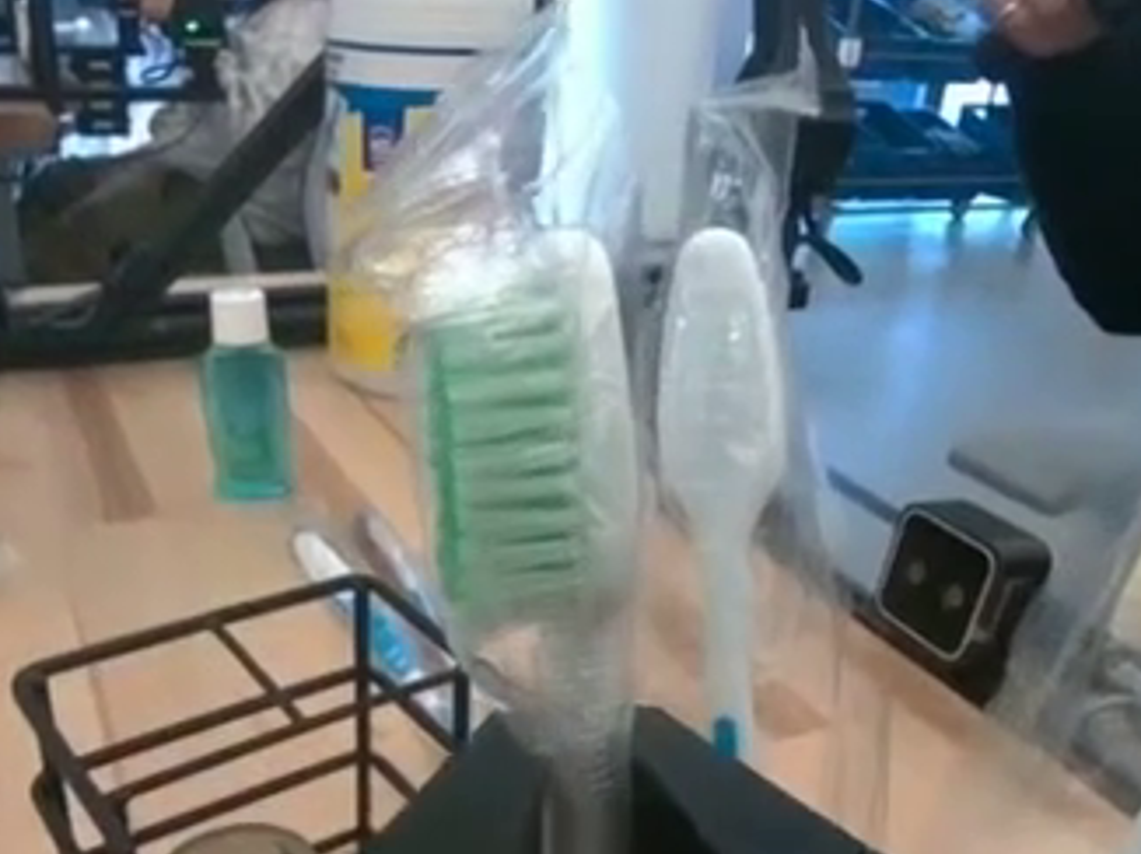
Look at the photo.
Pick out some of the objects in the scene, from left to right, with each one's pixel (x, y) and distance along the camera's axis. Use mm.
green mouthwash bottle: [250, 425], 489 mm
white toothbrush: [372, 530], 474 mm
white toothbrush: [393, 645], 392 mm
white toothbrush: [722, 404], 121 mm

